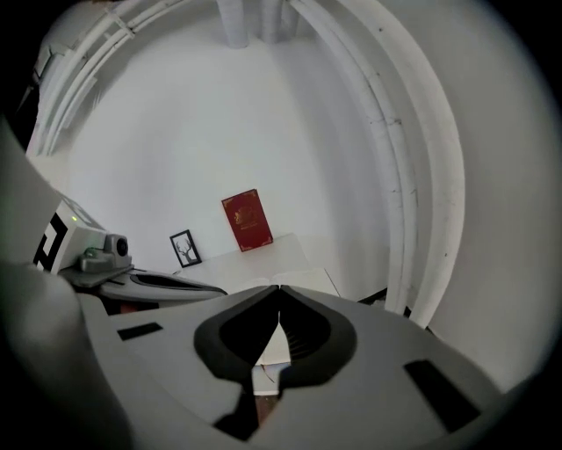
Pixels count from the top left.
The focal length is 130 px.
(1) Roughly how much farther back than the point at column 201, row 293 is the point at column 245, row 250? In cm, please.
Solution: 55.4
(2) Please tell me the depth of the point at column 243, row 190 as seen from the camera. In cm, please.
Solution: 62.0
(3) In this image, which is closer: the point at column 327, row 286 or the point at column 162, row 270?
Solution: point at column 327, row 286
(4) Checking: how far is the point at column 205, row 273 from my camera right now? In cm, please.
Solution: 51.3
(5) Quick one: depth of the point at column 200, row 195? In cm, please.
Solution: 61.2
